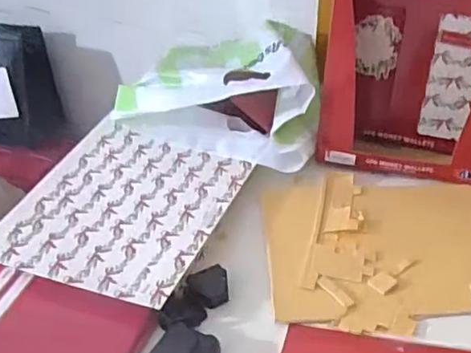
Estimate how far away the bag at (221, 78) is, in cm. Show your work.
Edges: (115, 99), (319, 99)
Actual size: about 27.0 cm
Size in the image = 319 - 115 = 204 px
Focal length: about 560 px
Distance = focal length * actual size / size in the image = 560 * 27.0 / 204 = 74.1 cm
